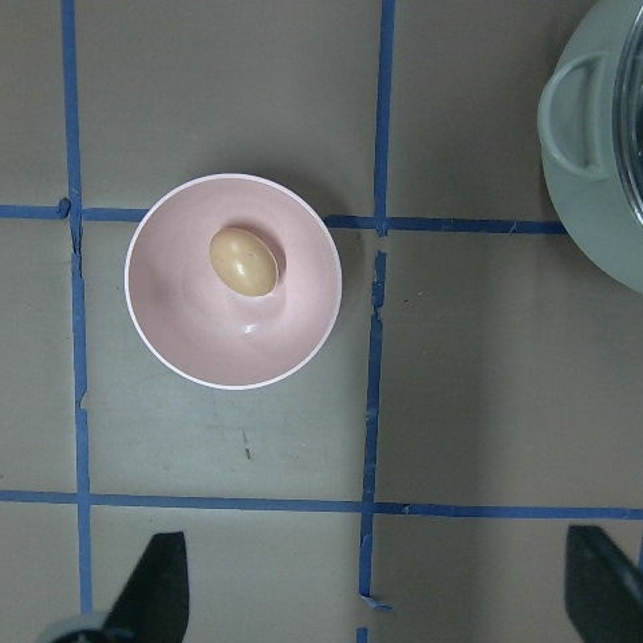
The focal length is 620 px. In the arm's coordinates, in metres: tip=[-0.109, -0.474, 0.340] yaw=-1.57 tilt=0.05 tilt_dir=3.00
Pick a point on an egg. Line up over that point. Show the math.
Egg: pixel (241, 257)
Spot straight below the gripper: (342, 330)
Gap right in the image ≈ -0.074 m
Gap up in the image ≈ 0.062 m
Image right, in the arm's axes = (cos(yaw), sin(yaw)) = (cos(-1.57), sin(-1.57)) = (0.001, -1.000)
Image up, in the arm's axes = (-sin(yaw), cos(yaw)) = (1.000, 0.001)
Move = gap right · image right + gap up · image up = -0.074 · (0.001, -1.000) + 0.062 · (1.000, 0.001) = (0.062, 0.074) m
Goal = tip + move = (-0.109, -0.474) + (0.062, 0.074) = (-0.047, -0.400) m
Distance to move = √(0.062² + 0.074²) = 0.097 m
Lined up before the move (within 0.02 m)? 0.097 ≥ 0.02, so no
